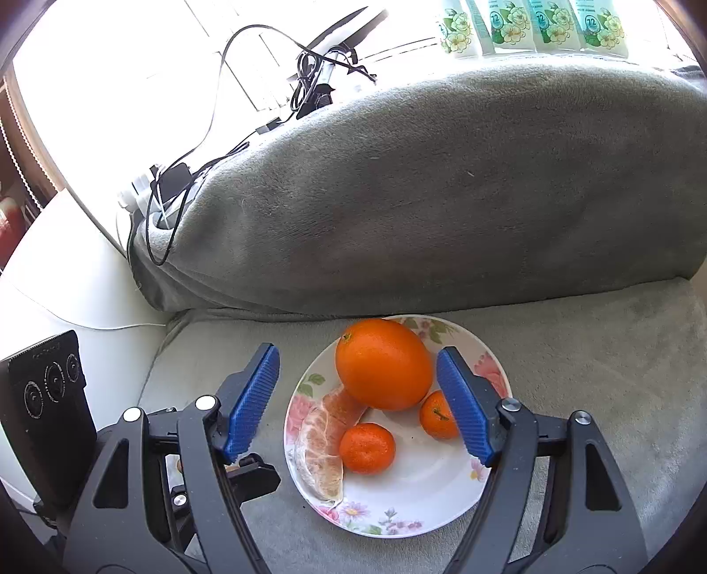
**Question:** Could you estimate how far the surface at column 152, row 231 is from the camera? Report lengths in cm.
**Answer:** 24.7 cm.

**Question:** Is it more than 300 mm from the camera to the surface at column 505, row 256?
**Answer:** Nope.

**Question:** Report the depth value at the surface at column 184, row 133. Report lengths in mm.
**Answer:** 573 mm.

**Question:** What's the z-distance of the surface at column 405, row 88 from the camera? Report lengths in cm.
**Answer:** 11.9 cm.

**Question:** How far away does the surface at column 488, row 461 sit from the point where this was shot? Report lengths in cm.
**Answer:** 5.8 cm.

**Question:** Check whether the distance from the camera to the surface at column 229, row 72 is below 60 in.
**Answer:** Yep.

